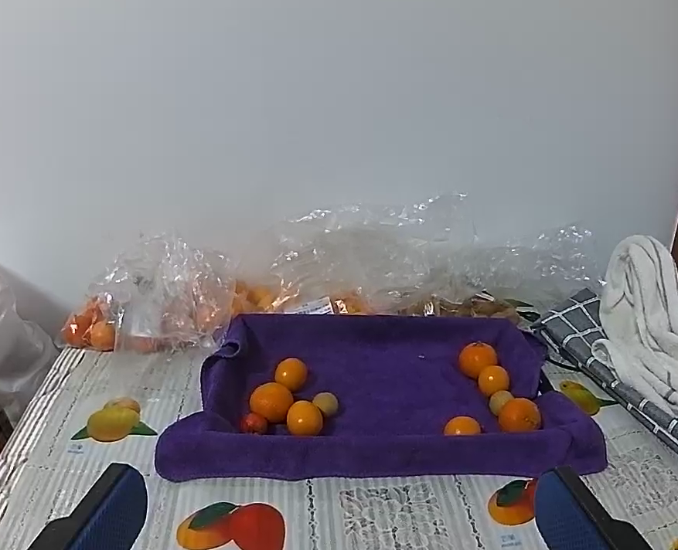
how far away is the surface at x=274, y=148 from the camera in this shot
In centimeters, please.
About 59.9 centimeters from the camera.

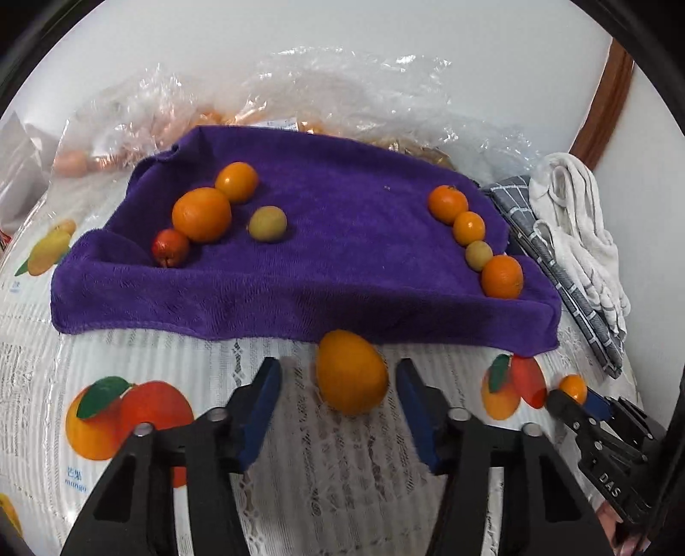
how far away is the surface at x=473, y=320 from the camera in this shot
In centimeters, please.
About 14.6 centimeters from the camera.

